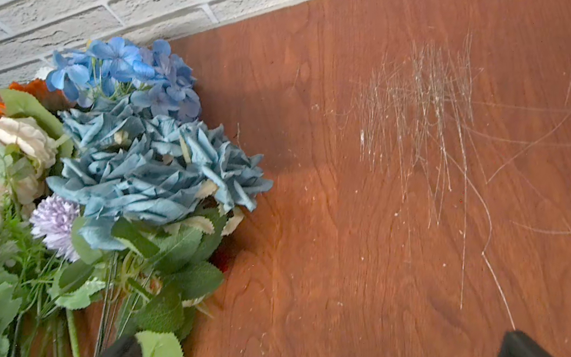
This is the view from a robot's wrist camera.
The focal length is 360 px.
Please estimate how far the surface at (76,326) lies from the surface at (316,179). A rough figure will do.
Best guess: 295 mm.
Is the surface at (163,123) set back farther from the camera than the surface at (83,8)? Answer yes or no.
no
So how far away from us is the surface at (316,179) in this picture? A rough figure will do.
Depth: 369 mm.
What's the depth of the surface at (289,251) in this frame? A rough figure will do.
Looks like 356 mm.
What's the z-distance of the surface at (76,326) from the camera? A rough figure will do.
It's about 425 mm away.
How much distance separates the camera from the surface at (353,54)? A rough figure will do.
Around 402 mm.
